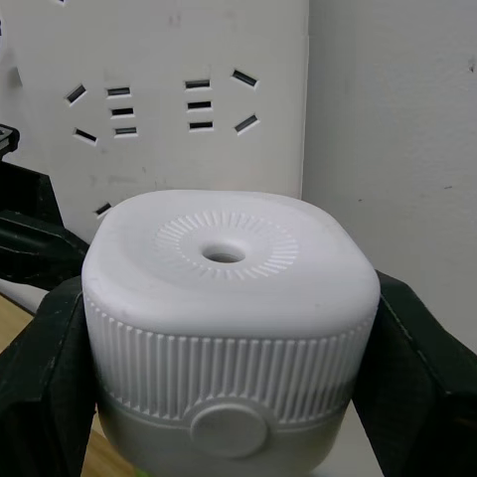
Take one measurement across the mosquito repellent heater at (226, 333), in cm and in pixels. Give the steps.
Real size ≈ 5.0 cm
Edges: (88, 333), (370, 333)
Size in pixels = 370 − 88 = 282 px
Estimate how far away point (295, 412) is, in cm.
6.7
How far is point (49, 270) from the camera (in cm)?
13.6
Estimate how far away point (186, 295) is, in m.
0.064
